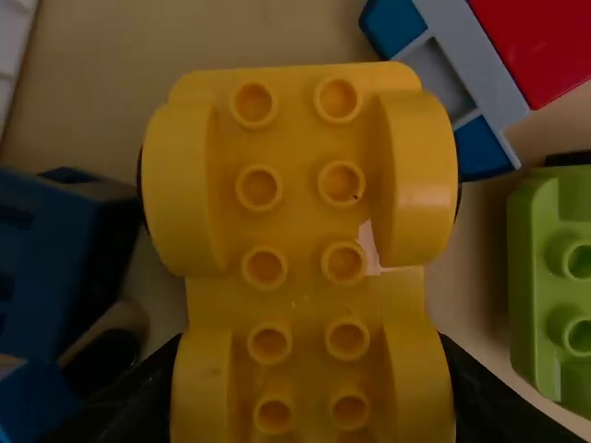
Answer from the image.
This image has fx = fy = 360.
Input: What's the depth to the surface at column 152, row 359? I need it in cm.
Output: 7.6
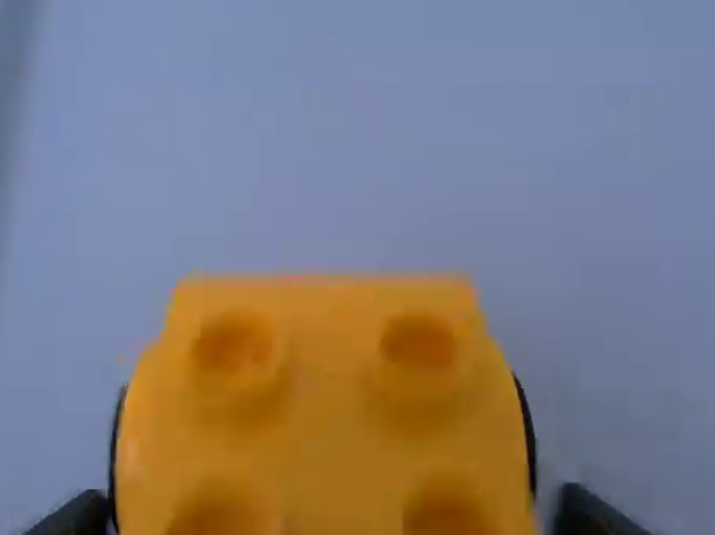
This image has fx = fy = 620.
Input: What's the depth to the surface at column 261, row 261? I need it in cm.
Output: 12.8
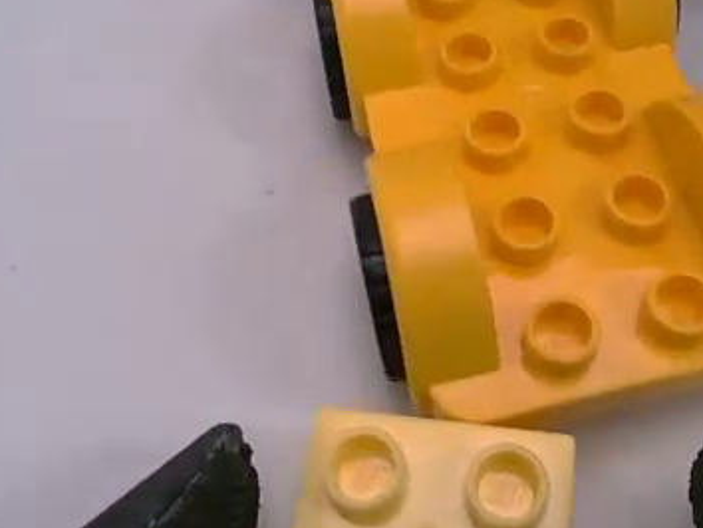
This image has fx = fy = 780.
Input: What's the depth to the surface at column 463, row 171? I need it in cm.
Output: 11.1
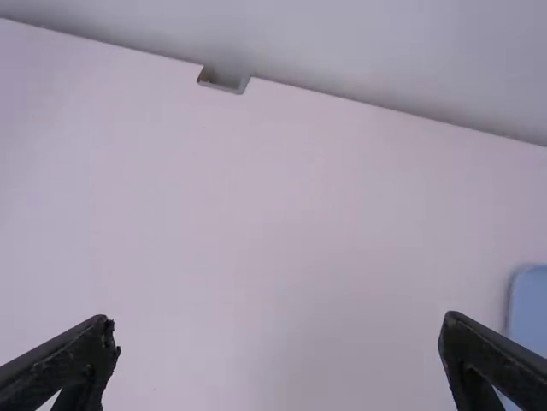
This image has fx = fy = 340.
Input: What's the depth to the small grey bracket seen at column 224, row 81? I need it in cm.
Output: 43.6
